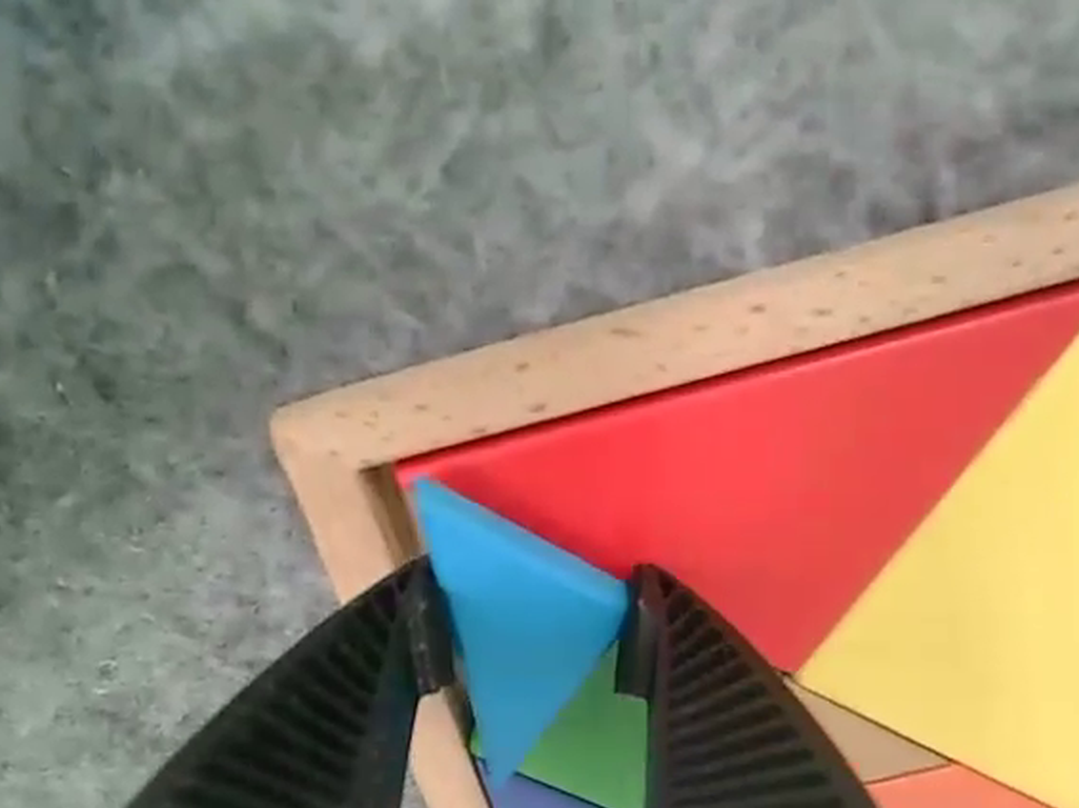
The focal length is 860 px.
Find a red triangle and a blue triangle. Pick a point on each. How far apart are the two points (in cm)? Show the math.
Red triangle: pixel (773, 481), depth ≈ 11.9 cm
Blue triangle: pixel (538, 614), depth ≈ 11.4 cm
Gap across the image ≈ 3.7 cm
Depth gap = 11.9 − 11.4 = 0.5 cm
Distance = √(gap across the image² + depth gap²) = √(3.7² + 0.5²) = 3.7 cm
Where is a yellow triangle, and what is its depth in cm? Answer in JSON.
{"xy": [975, 648], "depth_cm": 13.0}
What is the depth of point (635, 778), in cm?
13.4
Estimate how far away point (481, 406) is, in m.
0.114
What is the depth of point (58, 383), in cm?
11.6
